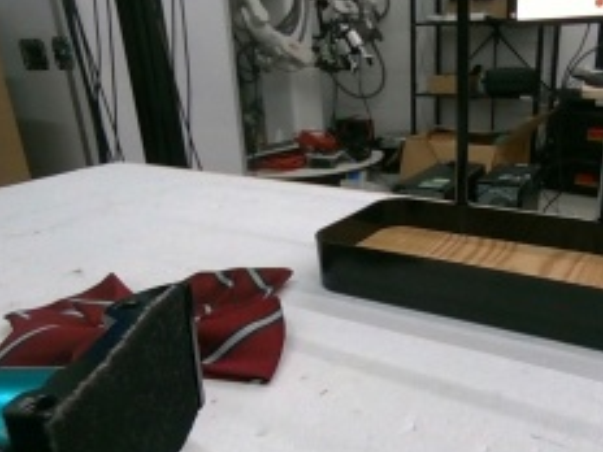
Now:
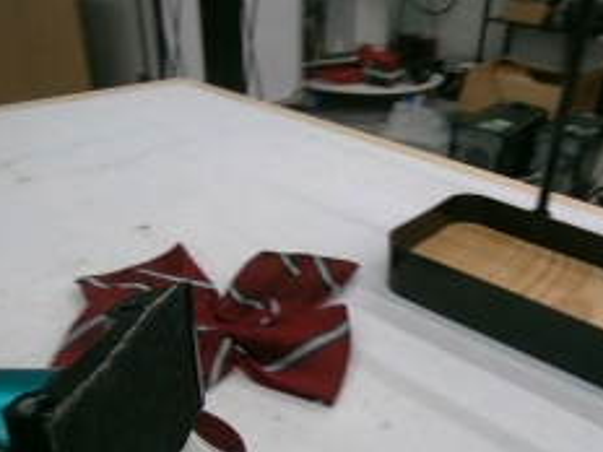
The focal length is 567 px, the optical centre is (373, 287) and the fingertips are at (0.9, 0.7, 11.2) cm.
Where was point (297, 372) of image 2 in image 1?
[231, 360]
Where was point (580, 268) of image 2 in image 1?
[507, 247]
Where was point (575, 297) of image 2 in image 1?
[505, 265]
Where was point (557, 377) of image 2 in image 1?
[493, 334]
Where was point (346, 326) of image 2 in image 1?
[279, 315]
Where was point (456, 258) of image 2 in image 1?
[387, 248]
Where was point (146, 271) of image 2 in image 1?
[79, 300]
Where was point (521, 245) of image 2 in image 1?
[449, 236]
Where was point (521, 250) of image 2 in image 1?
[449, 240]
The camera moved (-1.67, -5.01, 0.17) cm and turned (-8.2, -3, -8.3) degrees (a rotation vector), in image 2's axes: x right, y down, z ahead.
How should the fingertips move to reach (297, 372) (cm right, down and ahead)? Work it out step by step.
Match in image 1: (231, 360)
Lens distortion: small
Without the rotation = (231, 360) rotated by (8.2, 3, 8.3) degrees = (260, 260)
Parallax in y = 260 - 372 = -112 px
Pixels from centre = 260 - 287 = -27 px
Depth = (focal length * move down - pixels from centre * move ahead) / parallax = (567 * (-5.01) - (-27) * 0.17) / (-112) = (-2840.67 - (-4.59)) / (-112) = -2836.08 / (-112) = 25.3 cm
Right of the camera = (x - centre x) * depth / focal length = (297 - 373) * 25.3 / 567 = -3.4 cm
Down from the camera = (y - centre y) * depth / focal length = (372 - 287) * 25.3 / 567 = 3.8 cm
From the fingertips = (right, down, depth) - fingertips = (-3.4, 3.8, 25.3) - (0.9, 0.7, 11.2) = (-4.3, 3.1, 14.1) cm
Would closing now pinch that exact spot? no
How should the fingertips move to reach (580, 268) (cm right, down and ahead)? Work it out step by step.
Match in image 1: (507, 247)
Lens distortion: small
Without the rotation = (507, 247) rotated by (8.2, 3, 8.3) degrees = (552, 186)
Parallax in y = 186 - 268 = -82 px
Pixels from centre = 186 - 287 = -101 px
Depth = (focal length * move down - pixels from centre * move ahead) / parallax = (567 * (-5.01) - (-101) * 0.17) / (-82) = (-2840.67 - (-17.17)) / (-82) = -2823.5 / (-82) = 34.4 cm
Right of the camera = (x - centre x) * depth / focal length = (580 - 373) * 34.4 / 567 = 12.6 cm
Down from the camera = (y - centre y) * depth / focal length = (268 - 287) * 34.4 / 567 = -1.2 cm
From the fingertips = (right, down, depth) - fingertips = (12.6, -1.2, 34.4) - (0.9, 0.7, 11.2) = (11.7, -1.9, 23.2) cm
Would closing now pinch that exact spot? no
